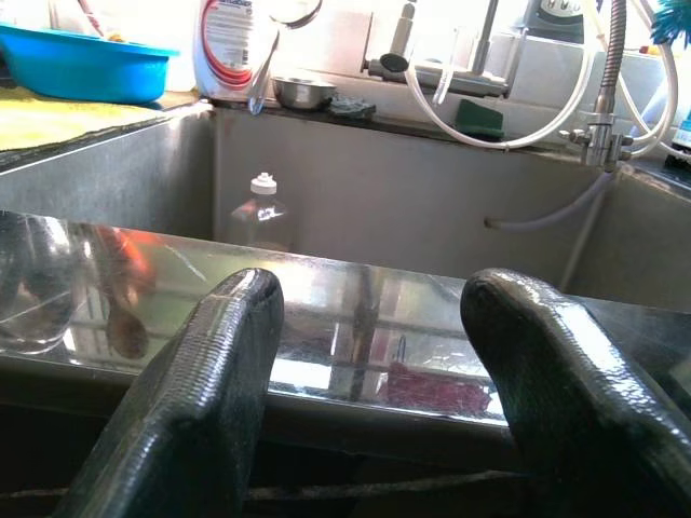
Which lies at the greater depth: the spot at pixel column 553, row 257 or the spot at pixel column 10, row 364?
The spot at pixel column 553, row 257.
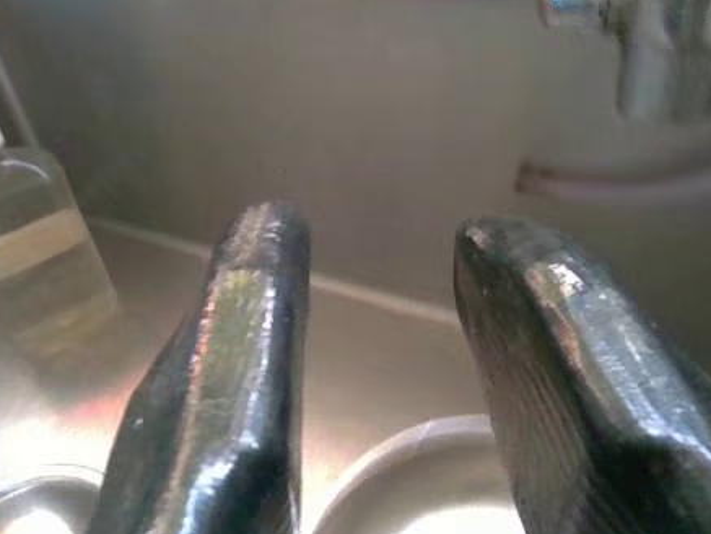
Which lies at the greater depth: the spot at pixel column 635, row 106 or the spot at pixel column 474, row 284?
The spot at pixel column 635, row 106.
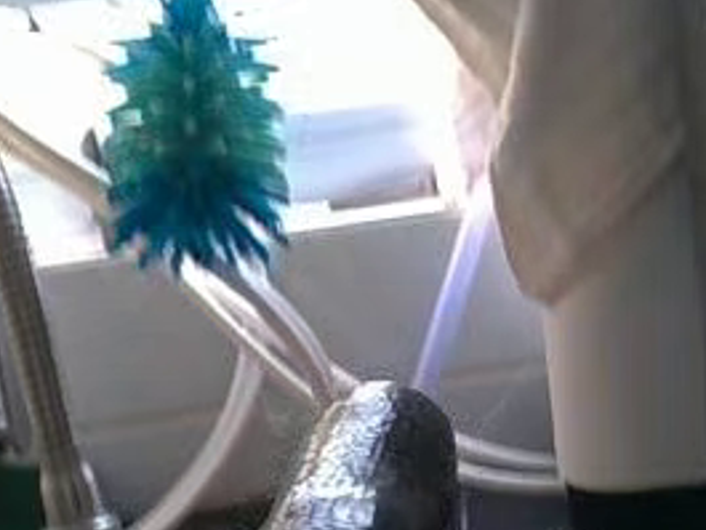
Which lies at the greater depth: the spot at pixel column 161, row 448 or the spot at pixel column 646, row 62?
The spot at pixel column 161, row 448.
